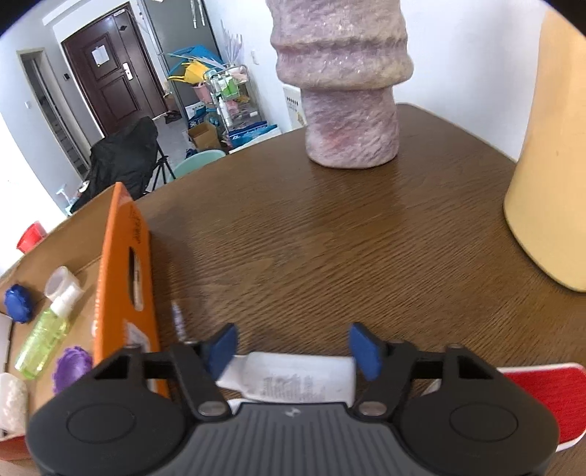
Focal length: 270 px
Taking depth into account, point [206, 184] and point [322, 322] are 0.231 m apart.
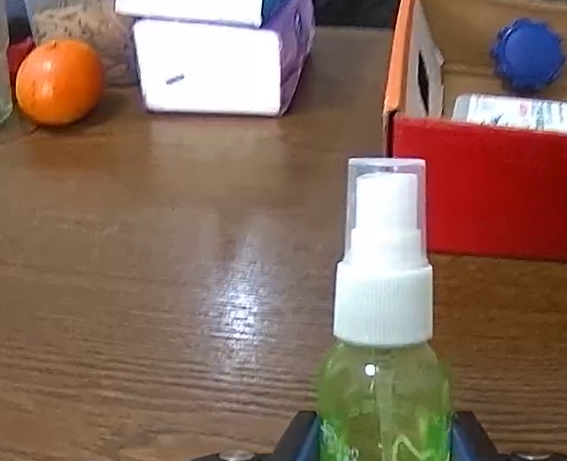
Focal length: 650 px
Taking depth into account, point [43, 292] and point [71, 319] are 0.027 m apart.
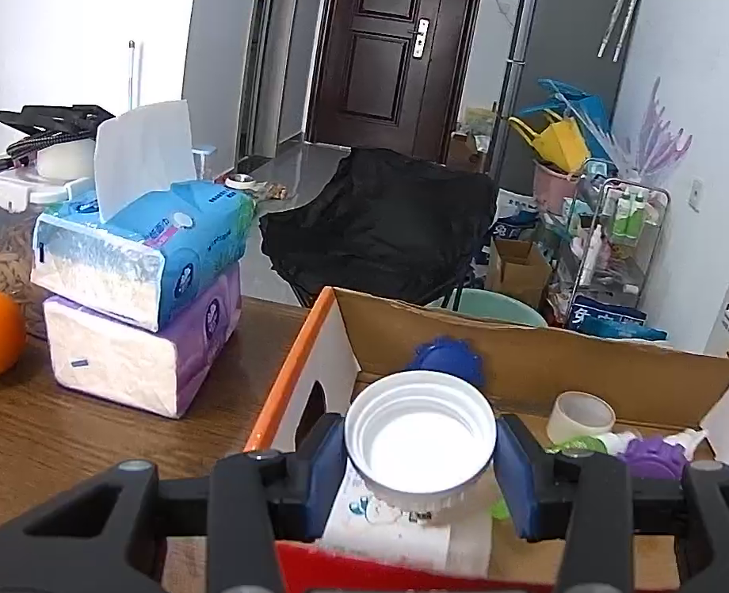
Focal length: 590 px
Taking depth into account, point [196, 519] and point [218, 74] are 3.072 m apart.
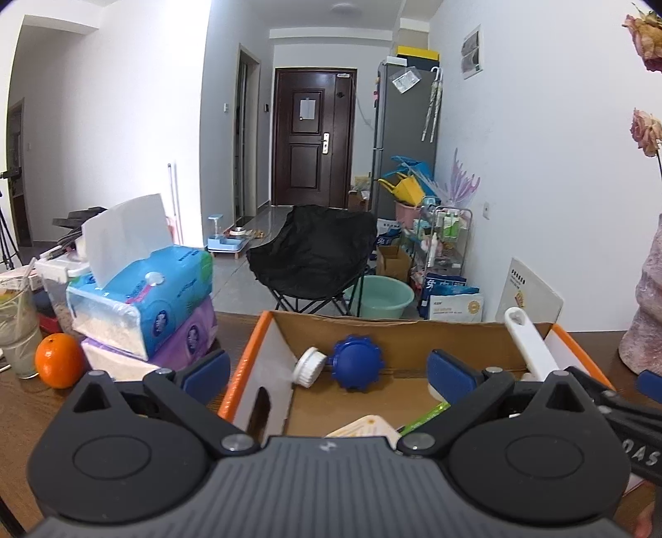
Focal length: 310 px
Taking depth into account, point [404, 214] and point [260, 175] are 2.304 m apart.
